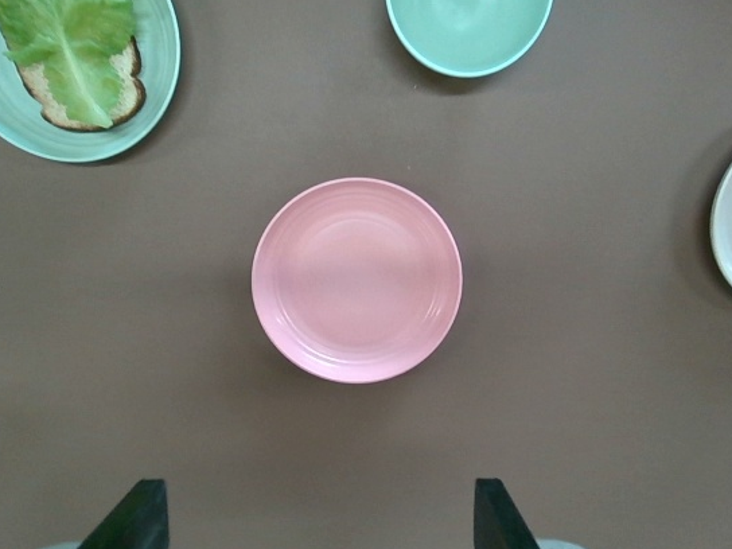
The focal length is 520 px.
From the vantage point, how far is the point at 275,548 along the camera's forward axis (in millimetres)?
570

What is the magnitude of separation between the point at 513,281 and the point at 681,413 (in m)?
0.241

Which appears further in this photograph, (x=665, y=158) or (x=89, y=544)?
(x=665, y=158)

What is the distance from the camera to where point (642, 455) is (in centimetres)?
56.4

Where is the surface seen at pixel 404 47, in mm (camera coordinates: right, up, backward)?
(34, 203, -475)

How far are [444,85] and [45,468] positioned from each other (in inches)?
22.31

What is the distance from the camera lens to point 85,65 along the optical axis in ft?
1.419

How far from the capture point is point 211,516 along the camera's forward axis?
55.9 centimetres

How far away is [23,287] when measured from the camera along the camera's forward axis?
0.502m

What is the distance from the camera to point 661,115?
495mm

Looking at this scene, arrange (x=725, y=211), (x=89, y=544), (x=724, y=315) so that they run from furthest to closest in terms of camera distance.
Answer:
1. (x=724, y=315)
2. (x=725, y=211)
3. (x=89, y=544)

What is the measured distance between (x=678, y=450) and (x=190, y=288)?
0.547 m

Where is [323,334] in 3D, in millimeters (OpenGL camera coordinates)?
(-43, -60, -522)

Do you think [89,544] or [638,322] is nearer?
[89,544]

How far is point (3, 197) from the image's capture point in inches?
19.11

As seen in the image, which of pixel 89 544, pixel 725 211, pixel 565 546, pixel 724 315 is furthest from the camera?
pixel 565 546

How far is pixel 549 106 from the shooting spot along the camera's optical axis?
490mm

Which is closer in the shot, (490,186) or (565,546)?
(490,186)

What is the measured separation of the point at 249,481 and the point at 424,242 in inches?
12.45

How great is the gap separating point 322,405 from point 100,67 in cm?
37.3

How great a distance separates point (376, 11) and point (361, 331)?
0.971ft

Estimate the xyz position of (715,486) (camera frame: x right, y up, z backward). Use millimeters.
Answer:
(389, -236, -575)

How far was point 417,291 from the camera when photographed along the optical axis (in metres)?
0.515
